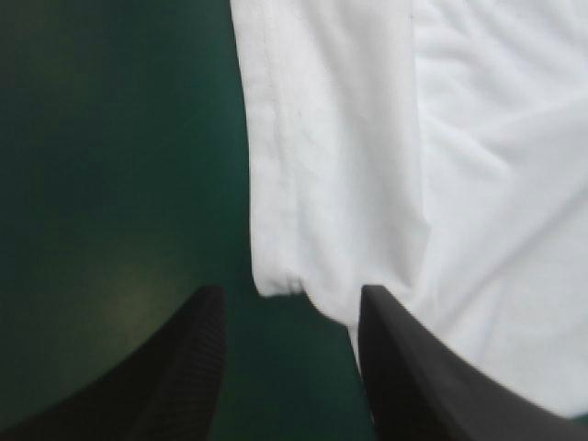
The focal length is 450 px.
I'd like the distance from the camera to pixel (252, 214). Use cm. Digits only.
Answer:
23.0
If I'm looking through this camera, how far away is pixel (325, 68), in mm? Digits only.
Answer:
233
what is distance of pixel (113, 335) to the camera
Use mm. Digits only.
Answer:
233
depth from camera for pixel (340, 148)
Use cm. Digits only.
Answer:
23.1
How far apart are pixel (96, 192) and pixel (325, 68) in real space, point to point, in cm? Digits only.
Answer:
13.4
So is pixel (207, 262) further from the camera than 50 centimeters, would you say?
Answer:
No.
